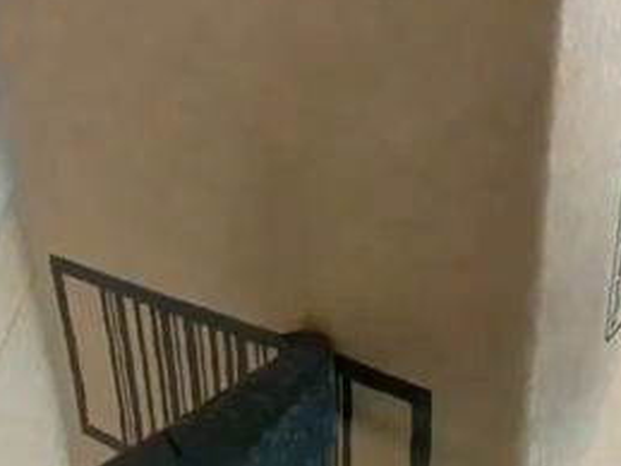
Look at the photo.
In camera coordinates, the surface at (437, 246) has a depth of 8.4 centimeters.
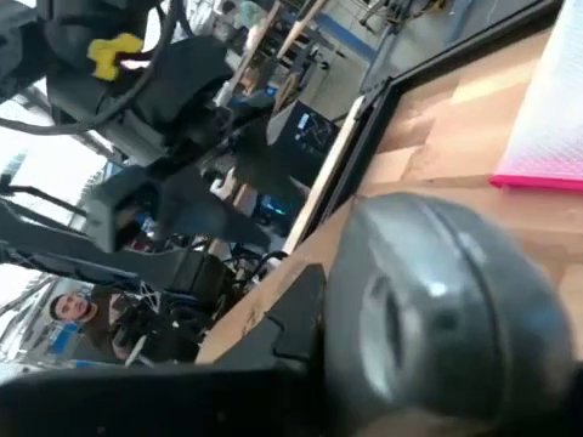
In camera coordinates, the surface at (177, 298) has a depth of 46.4 centimeters.
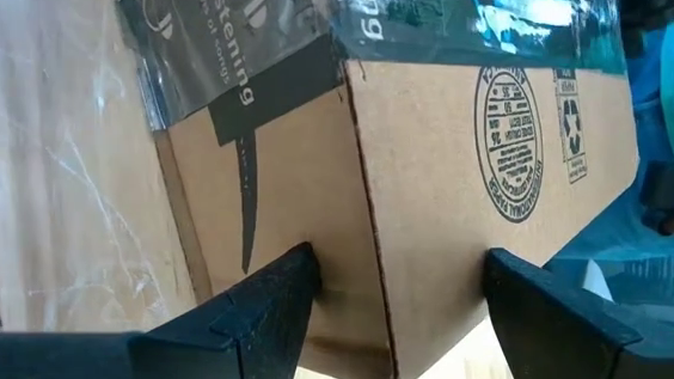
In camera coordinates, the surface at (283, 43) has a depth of 8.8 centimeters.
